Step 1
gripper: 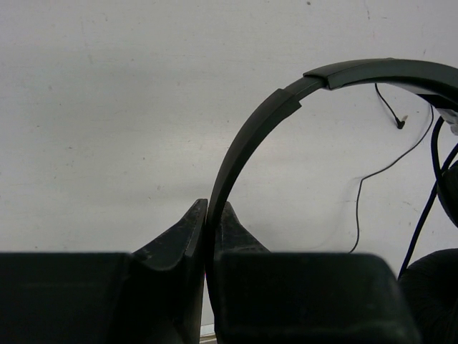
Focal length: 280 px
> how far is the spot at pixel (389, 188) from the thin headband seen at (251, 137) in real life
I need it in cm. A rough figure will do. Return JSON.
{"value_cm": 47}
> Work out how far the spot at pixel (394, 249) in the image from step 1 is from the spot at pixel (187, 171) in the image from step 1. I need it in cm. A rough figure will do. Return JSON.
{"value_cm": 38}
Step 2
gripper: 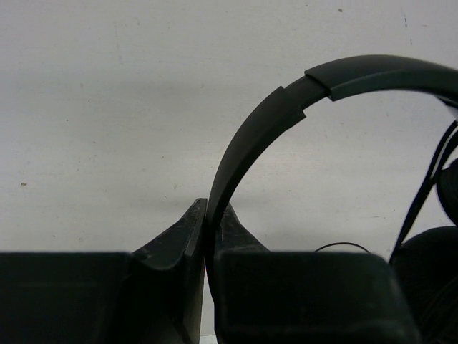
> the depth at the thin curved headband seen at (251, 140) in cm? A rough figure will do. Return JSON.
{"value_cm": 9}
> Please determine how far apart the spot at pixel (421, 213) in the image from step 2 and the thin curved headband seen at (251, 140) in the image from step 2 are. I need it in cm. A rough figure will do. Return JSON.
{"value_cm": 45}
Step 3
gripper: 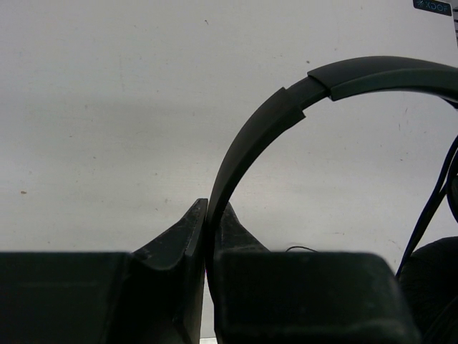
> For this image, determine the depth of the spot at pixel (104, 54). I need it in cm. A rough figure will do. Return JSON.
{"value_cm": 45}
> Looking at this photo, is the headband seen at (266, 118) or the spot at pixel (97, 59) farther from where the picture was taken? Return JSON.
{"value": "spot at pixel (97, 59)"}
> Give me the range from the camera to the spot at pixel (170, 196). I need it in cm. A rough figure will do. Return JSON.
{"value_cm": 44}
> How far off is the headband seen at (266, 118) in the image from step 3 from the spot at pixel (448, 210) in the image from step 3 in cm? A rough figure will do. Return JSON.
{"value_cm": 64}
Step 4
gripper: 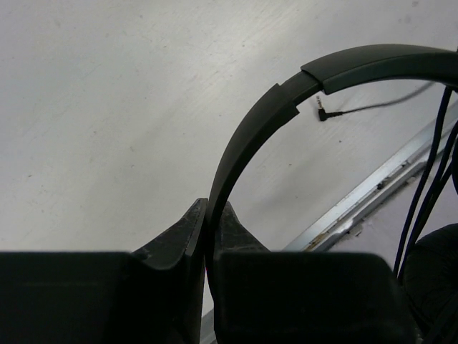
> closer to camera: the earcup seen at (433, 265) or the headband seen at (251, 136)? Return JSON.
{"value": "headband"}
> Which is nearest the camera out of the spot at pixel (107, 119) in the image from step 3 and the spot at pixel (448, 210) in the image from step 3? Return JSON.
{"value": "spot at pixel (107, 119) in the image from step 3"}
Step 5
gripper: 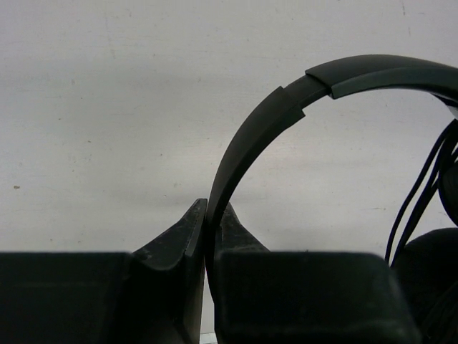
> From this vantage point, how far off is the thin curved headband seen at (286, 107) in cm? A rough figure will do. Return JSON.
{"value_cm": 9}
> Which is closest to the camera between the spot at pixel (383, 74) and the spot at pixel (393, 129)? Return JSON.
{"value": "spot at pixel (383, 74)"}
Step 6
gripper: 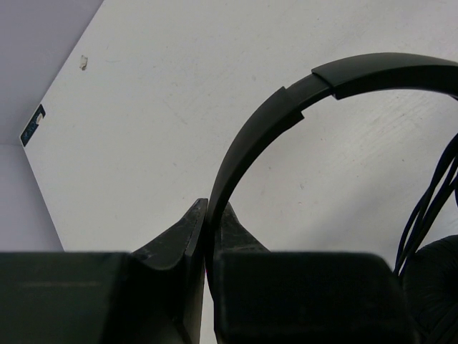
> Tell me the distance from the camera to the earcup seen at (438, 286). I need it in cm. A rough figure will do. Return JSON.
{"value_cm": 15}
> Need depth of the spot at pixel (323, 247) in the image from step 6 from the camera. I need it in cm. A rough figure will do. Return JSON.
{"value_cm": 31}
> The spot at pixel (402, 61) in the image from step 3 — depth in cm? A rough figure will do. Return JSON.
{"value_cm": 9}
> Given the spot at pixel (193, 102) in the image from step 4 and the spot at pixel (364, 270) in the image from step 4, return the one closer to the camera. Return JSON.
{"value": "spot at pixel (364, 270) in the image from step 4"}
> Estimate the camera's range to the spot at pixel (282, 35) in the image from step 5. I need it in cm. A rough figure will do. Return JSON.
{"value_cm": 41}
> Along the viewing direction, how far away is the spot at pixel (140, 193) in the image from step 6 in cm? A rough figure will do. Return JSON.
{"value_cm": 45}
